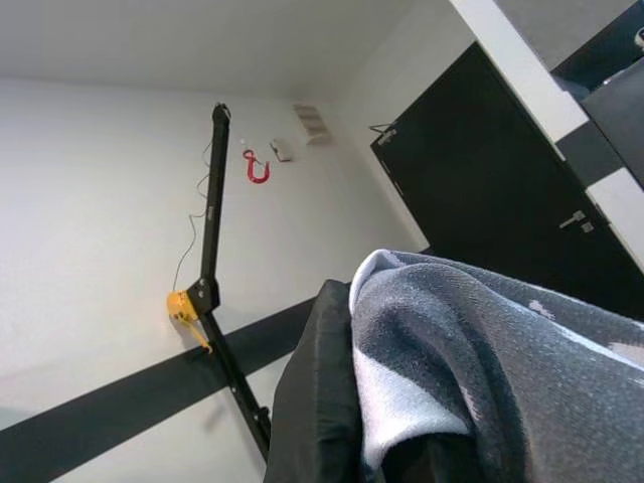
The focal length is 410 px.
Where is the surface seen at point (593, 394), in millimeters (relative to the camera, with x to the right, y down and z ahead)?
(37, 22, 57)

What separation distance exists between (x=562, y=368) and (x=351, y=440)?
3.2cm

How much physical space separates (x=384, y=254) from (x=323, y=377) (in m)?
0.038

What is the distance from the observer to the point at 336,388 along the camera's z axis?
0.067m

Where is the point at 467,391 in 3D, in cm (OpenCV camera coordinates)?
(2.1, 2.3, 6.2)

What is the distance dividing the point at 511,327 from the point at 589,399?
13 mm

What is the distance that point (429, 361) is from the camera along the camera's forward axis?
6.6 cm

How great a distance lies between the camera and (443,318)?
0.221 ft

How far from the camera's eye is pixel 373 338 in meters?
0.069

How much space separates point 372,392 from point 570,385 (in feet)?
0.092

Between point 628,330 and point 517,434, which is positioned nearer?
point 517,434

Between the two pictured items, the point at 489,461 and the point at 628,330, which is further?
the point at 628,330

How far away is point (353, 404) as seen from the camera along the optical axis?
2.58 inches

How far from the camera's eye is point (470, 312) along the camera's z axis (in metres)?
0.068

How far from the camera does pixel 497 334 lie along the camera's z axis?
64 mm

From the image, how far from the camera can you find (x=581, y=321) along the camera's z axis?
85mm

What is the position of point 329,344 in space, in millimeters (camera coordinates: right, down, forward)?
(1, 19, 75)

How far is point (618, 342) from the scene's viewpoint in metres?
0.081
